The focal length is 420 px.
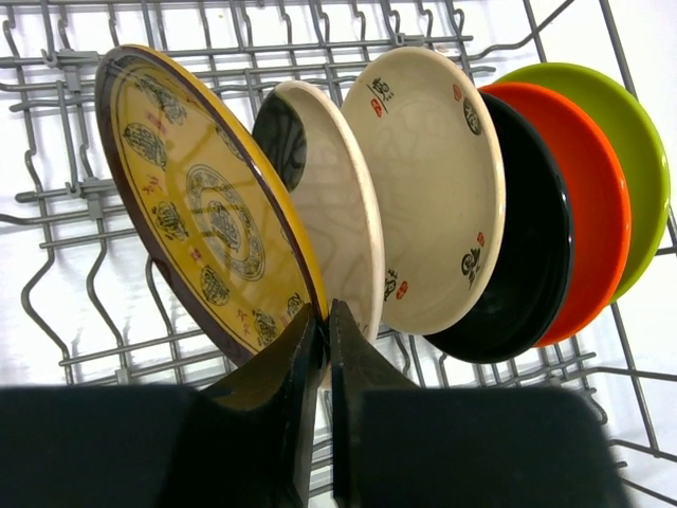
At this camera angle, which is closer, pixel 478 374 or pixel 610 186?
pixel 610 186

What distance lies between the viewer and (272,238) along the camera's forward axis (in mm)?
158

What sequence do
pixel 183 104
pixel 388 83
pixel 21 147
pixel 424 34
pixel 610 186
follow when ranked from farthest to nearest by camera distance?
pixel 424 34, pixel 21 147, pixel 388 83, pixel 610 186, pixel 183 104

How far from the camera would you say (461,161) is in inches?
7.51

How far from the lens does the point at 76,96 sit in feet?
0.85

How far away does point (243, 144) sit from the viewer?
0.12 m

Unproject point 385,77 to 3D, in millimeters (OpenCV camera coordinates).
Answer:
(25, -98, 229)

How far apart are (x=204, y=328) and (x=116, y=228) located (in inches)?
3.67

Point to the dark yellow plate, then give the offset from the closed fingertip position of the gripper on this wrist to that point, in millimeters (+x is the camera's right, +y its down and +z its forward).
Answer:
(201,201), offset (-56, -43, 34)

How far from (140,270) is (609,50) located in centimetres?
44.5

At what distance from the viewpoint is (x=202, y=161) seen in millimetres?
165

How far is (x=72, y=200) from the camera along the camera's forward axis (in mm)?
252

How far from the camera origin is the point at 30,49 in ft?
0.84

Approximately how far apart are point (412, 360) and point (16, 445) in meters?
0.07

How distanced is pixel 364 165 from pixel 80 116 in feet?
0.69

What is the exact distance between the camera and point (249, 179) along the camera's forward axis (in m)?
0.15

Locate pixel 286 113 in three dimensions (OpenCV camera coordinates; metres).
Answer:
(-0.027, -0.071, 0.207)

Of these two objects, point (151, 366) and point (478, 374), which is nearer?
point (151, 366)
